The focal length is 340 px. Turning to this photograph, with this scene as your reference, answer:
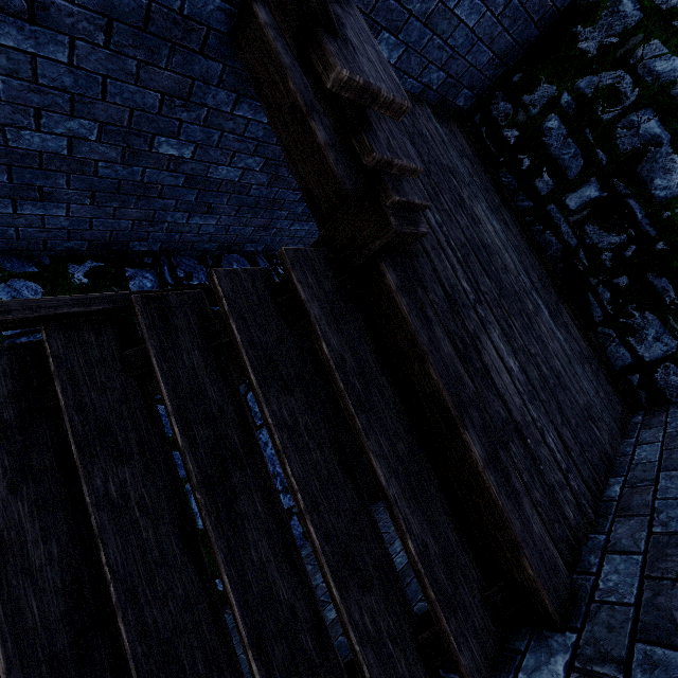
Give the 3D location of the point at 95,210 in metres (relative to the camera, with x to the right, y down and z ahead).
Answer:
(-2.40, -1.27, 3.35)

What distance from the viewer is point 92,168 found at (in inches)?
116

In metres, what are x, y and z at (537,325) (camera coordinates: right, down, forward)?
(1.74, -0.12, 2.97)

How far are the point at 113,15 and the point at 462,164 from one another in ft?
10.2

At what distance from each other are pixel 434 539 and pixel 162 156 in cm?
366

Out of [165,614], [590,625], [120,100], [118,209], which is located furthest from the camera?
[118,209]

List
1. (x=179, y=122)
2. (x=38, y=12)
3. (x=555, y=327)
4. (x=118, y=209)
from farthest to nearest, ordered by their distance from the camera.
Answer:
(x=118, y=209) > (x=555, y=327) > (x=179, y=122) > (x=38, y=12)

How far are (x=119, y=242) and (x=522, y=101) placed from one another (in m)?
4.88

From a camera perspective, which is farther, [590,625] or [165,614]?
[590,625]

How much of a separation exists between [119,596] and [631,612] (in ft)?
6.93

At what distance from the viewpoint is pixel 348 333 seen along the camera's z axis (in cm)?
179

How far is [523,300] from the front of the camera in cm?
303

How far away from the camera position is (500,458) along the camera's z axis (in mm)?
1738

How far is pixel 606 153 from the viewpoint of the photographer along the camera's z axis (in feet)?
11.2

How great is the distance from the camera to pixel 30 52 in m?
2.08

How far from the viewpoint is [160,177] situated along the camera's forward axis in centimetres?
331

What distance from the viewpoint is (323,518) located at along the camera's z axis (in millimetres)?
1492

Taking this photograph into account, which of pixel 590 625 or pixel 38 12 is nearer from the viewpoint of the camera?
pixel 590 625

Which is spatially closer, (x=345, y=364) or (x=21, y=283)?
(x=345, y=364)

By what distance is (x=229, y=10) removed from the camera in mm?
2295

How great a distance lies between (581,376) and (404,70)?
338 centimetres

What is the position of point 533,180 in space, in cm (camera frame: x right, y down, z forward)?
(225, -183, 392)

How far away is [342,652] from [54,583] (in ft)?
5.15
